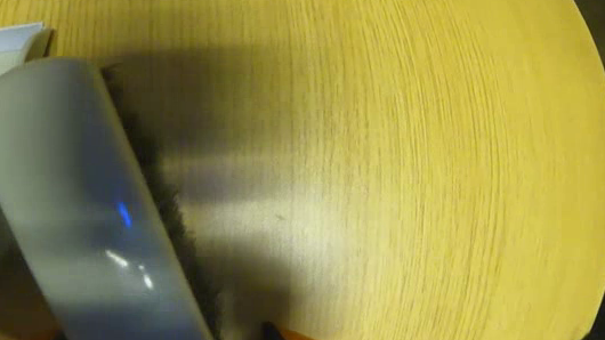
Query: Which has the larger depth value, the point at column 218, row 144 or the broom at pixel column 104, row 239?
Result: The point at column 218, row 144
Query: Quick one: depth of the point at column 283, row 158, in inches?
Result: 6.1 inches
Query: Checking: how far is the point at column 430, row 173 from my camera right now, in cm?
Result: 18.6 centimetres
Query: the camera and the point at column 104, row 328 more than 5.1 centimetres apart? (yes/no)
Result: Yes
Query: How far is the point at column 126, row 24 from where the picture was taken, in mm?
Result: 135 millimetres
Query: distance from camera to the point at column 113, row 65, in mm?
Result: 132 millimetres
